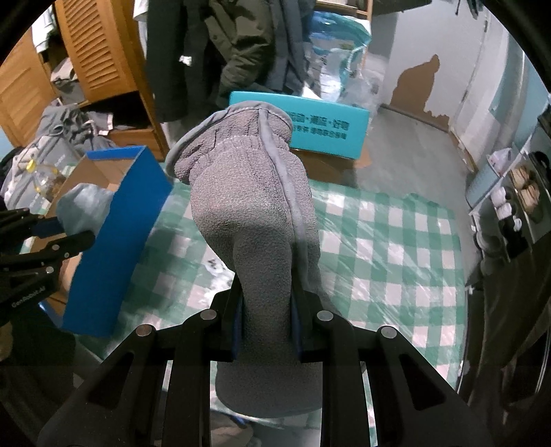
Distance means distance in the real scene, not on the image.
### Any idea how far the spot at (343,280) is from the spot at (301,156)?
The straight-line distance between the spot at (343,280) and the spot at (301,156) is 358 millimetres.

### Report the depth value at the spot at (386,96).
The depth of the spot at (386,96) is 1167 millimetres.

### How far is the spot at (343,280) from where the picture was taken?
The distance from the camera to the spot at (343,280) is 307 millimetres.

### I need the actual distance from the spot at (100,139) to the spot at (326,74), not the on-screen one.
The spot at (326,74) lies at a distance from the spot at (100,139) of about 1075 millimetres.

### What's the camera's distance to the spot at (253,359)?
In camera coordinates, the spot at (253,359) has a depth of 87 millimetres.

